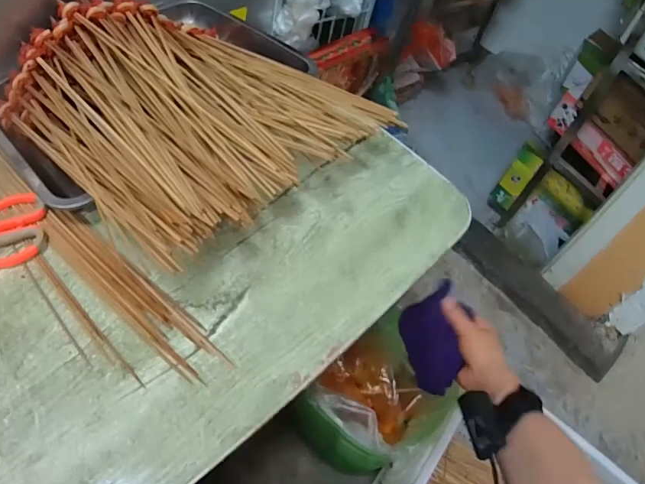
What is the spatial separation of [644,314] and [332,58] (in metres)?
1.054

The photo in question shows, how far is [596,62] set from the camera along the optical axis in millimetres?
1692

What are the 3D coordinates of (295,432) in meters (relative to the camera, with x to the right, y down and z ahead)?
(-0.046, 0.356, 0.833)

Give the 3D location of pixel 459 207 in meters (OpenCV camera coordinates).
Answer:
(0.171, -0.046, 0.571)

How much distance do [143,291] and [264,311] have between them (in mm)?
116

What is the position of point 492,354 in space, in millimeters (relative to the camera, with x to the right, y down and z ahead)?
(200, 125, 513)

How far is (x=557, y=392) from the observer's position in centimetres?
109.3

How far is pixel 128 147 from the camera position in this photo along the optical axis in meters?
0.424

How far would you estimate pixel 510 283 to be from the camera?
1259mm

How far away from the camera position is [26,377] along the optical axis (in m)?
0.346

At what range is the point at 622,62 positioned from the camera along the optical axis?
1020 millimetres

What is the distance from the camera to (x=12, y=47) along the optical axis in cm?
54.5

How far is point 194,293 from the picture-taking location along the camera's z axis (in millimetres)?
429

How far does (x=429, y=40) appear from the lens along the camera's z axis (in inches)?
70.96

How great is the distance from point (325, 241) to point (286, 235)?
0.041 m

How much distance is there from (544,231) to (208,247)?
1.472 meters
